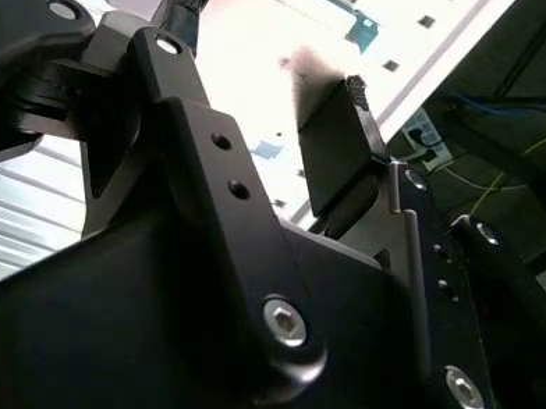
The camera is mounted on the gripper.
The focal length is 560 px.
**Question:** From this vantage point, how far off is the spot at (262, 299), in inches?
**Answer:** 2.7 inches or so.

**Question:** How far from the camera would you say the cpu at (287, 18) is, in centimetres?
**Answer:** Its depth is about 14.0 centimetres.

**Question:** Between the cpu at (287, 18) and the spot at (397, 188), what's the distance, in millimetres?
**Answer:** Somewhere around 53 millimetres.

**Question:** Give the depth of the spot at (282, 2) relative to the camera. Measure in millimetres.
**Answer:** I'd say 138 millimetres.

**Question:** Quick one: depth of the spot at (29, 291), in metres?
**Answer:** Maybe 0.062 metres.

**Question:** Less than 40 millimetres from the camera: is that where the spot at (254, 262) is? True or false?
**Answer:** false

